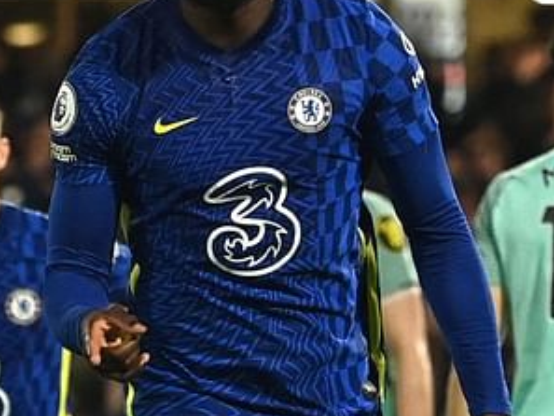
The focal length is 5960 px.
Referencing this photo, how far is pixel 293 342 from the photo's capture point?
11456 millimetres

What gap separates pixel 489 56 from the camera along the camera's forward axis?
33.6 metres

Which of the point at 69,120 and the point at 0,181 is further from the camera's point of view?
the point at 0,181

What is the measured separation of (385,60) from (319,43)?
14 centimetres

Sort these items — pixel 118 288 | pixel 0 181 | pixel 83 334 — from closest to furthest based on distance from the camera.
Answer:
pixel 83 334 → pixel 118 288 → pixel 0 181

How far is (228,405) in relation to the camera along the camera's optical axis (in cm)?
1142

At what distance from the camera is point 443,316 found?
11.7 m

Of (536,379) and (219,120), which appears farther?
(536,379)

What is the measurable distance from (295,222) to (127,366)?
83 cm

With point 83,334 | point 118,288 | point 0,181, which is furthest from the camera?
point 0,181

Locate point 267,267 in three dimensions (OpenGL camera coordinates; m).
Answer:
(-0.02, -0.11, -11.42)

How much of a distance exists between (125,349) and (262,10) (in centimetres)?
113

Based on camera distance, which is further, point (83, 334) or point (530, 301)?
point (530, 301)

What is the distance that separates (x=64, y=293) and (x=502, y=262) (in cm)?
423

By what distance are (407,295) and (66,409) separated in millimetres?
995

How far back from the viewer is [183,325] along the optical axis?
11487 millimetres

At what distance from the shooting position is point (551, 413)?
50.0 ft

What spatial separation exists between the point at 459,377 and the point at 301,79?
0.65 meters

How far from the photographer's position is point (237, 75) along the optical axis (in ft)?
37.7

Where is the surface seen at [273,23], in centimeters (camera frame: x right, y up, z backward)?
(-1, 36, -1162)

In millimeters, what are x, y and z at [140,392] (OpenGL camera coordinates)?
(-265, -359, -11598)

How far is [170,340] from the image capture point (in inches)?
453

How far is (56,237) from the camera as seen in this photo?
38.0 ft
